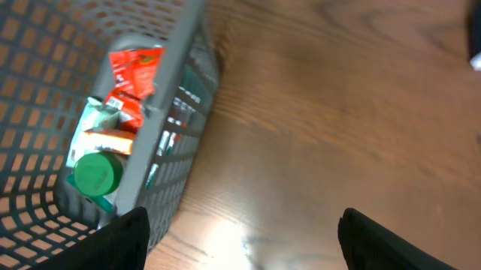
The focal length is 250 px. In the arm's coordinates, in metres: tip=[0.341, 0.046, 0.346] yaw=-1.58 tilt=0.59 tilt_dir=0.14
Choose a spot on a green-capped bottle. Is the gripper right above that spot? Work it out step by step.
Green-capped bottle: at (96, 174)
Where the gripper would land: (260, 177)
Offset right in the picture: about -0.234 m
Offset up in the picture: about 0.005 m
Picture right, in the arm's axes = (cos(yaw), sin(yaw)) = (cos(-1.58), sin(-1.58)) = (-0.009, -1.000)
Picture up, in the arm's axes = (-sin(yaw), cos(yaw)) = (1.000, -0.009)
Move = offset right * picture right + offset up * picture up = -0.234 * (-0.009, -1.000) + 0.005 * (1.000, -0.009) = (0.007, 0.234) m
Target = tip + move = (0.341, 0.046) + (0.007, 0.234) = (0.348, 0.280) m
Distance to move = sqrt(0.007^2 + 0.234^2) = 0.234 m
Lined up (within 0.02 m)? 0.234 >= 0.02, so no
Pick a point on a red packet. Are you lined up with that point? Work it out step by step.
Red packet: at (131, 66)
Where the gripper would land: (260, 177)
Offset right in the picture: about -0.224 m
Offset up in the picture: about 0.192 m
Picture right, in the arm's axes = (cos(yaw), sin(yaw)) = (cos(-1.58), sin(-1.58)) = (-0.009, -1.000)
Picture up, in the arm's axes = (-sin(yaw), cos(yaw)) = (1.000, -0.009)
Move = offset right * picture right + offset up * picture up = -0.224 * (-0.009, -1.000) + 0.192 * (1.000, -0.009) = (0.194, 0.222) m
Target = tip + move = (0.341, 0.046) + (0.194, 0.222) = (0.535, 0.268) m
Distance to move = sqrt(0.194^2 + 0.222^2) = 0.295 m
Lined up (within 0.02 m)? 0.295 >= 0.02, so no
